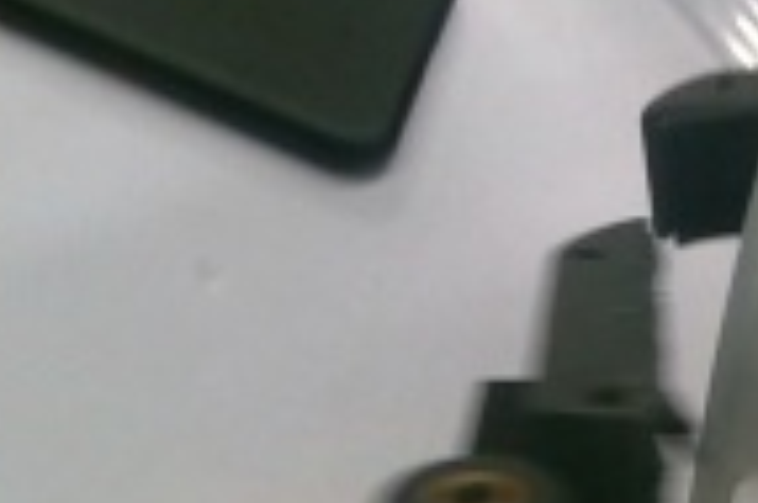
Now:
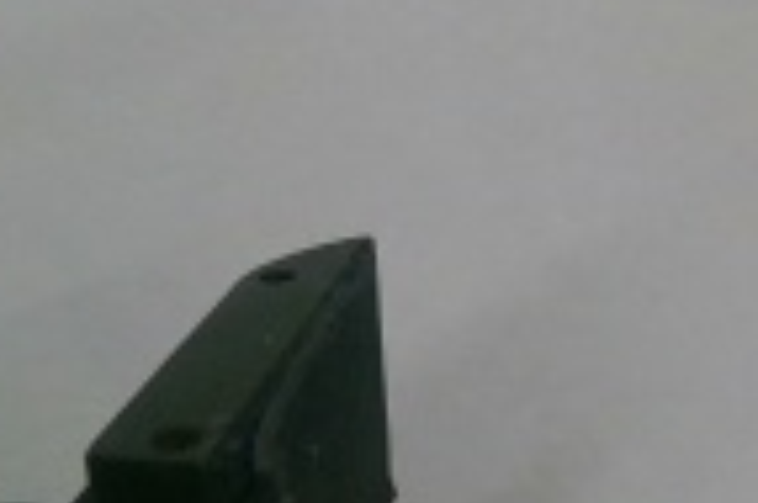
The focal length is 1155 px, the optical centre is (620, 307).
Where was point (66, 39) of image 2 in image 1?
out of view
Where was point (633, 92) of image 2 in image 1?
out of view
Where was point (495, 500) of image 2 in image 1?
out of view
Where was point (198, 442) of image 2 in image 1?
on the gripper
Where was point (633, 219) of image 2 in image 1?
out of view
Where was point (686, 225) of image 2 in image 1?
out of view
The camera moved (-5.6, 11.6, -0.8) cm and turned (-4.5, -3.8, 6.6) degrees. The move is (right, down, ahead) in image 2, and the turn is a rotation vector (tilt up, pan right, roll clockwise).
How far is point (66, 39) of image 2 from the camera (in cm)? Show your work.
Match in image 1: out of view, so can't triangulate
Depth by eye ≈ 16.7 cm
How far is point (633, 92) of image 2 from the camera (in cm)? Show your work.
Match in image 1: out of view, so can't triangulate
Depth by eye ≈ 19.9 cm
